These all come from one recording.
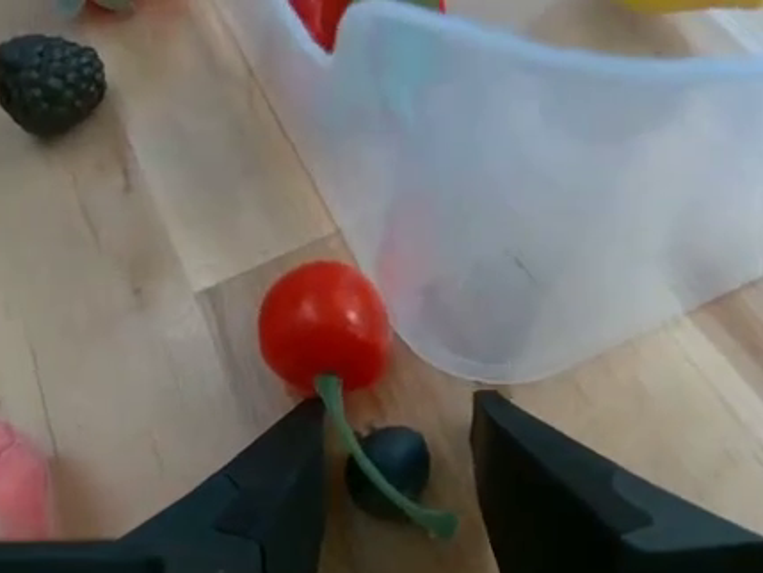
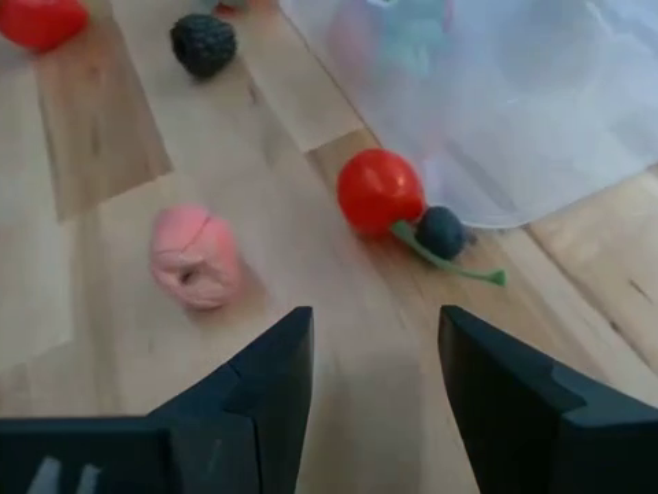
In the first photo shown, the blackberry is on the left.
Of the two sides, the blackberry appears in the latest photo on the left.
